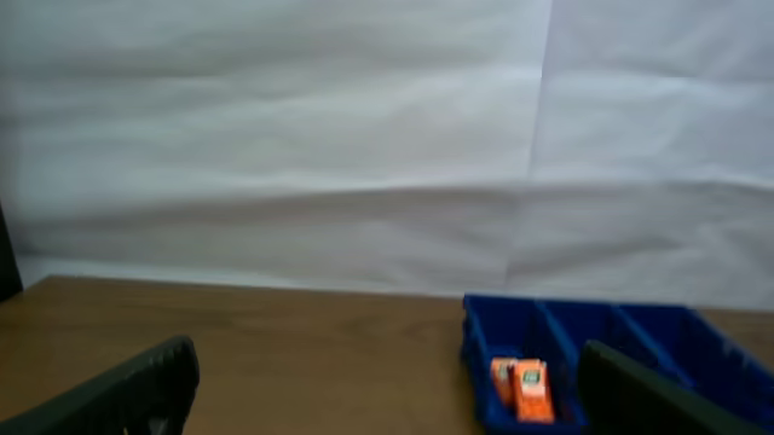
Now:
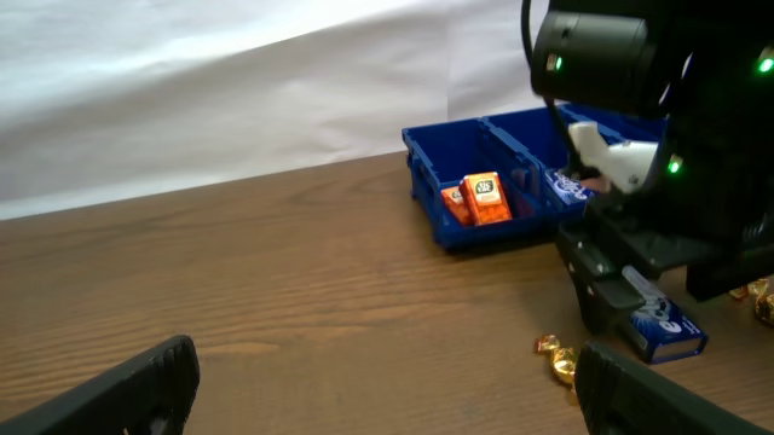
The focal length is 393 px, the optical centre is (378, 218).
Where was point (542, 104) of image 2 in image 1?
[598, 285]
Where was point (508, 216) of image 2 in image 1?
[551, 416]
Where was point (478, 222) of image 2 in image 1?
[520, 414]
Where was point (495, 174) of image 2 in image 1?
[543, 365]
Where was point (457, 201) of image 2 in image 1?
[503, 378]
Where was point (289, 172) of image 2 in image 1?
[350, 294]
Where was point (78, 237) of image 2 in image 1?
[157, 315]
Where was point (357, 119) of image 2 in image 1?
[422, 263]
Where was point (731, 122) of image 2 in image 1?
moved
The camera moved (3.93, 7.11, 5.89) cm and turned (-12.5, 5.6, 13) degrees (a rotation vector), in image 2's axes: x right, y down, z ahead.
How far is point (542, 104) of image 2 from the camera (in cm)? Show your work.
In image 1: (598, 285)
Lens distortion: small
Corrected for the turn = (598, 285) rotated by (12.5, -5.6, -13) degrees = (550, 154)
Shift in y = 154 − 104 = 50 px
Pixels from centre = 154 − 218 = -64 px
Depth = (focal length × move down − pixels from centre × move ahead) / shift = (393 × 7.11 − (-64) × 5.89) / 50 = (2794.23 − (-376.96)) / 50 = 3171.19 / 50 = 63.4 cm
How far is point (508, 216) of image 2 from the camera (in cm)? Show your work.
In image 1: (551, 416)
Lens distortion: small
Corrected for the turn = (551, 416) rotated by (12.5, -5.6, -13) degrees = (523, 279)
Shift in y = 279 − 216 = 63 px
Pixels from centre = 279 − 218 = 61 px
Depth = (focal length × move down − pixels from centre × move ahead) / shift = (393 × 7.11 − 61 × 5.89) / 63 = (2794.23 − 359.29) / 63 = 2434.94 / 63 = 38.6 cm
